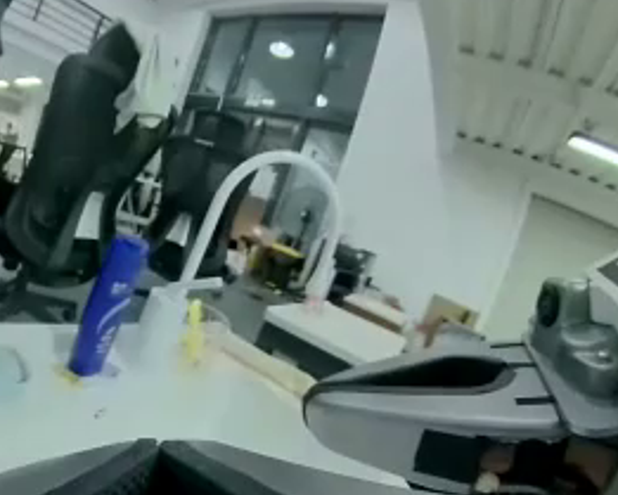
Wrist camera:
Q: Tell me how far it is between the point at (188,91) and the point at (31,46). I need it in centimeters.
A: 324.5
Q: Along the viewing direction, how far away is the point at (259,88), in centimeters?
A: 637.1
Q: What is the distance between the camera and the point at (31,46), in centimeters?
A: 419.8
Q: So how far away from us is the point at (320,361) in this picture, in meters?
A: 1.177
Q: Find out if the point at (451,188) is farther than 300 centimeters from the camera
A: yes
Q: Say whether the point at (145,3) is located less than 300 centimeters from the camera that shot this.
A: no
